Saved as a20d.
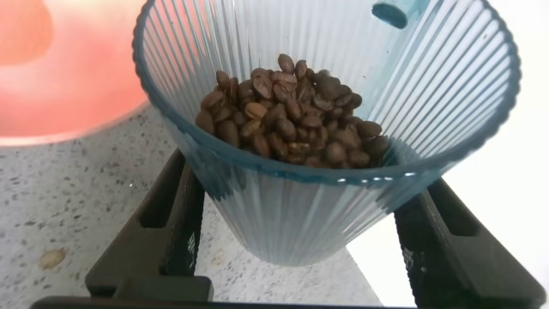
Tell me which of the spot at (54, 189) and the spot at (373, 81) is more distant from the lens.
the spot at (54, 189)
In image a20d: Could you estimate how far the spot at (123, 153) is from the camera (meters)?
0.186 meters
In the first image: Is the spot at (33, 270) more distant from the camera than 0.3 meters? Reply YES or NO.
NO
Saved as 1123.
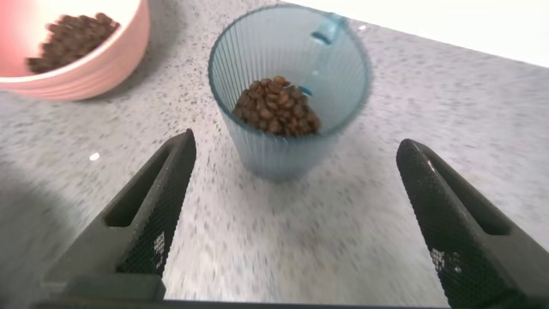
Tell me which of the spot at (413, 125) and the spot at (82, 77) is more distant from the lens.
the spot at (413, 125)
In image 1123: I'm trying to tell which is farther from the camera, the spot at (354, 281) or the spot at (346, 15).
the spot at (346, 15)
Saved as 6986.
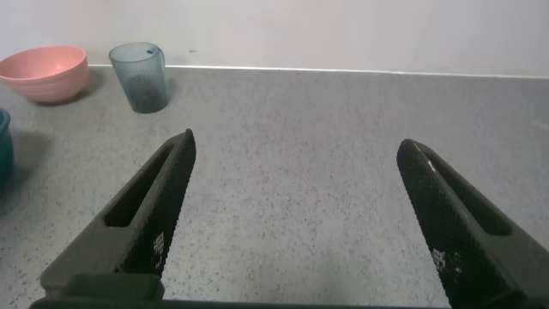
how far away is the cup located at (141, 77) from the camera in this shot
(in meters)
0.490 meters
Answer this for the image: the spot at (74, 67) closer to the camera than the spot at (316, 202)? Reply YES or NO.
NO
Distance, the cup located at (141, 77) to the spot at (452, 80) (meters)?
0.722 meters
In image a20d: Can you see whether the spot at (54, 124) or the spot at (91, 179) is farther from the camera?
the spot at (91, 179)
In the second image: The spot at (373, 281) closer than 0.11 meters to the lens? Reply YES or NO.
NO
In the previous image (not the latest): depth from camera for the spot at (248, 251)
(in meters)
0.214 meters
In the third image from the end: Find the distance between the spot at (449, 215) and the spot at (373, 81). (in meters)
0.068 meters
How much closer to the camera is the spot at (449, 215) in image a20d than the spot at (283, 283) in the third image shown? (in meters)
0.229 meters
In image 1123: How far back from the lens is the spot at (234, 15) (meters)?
0.294 meters
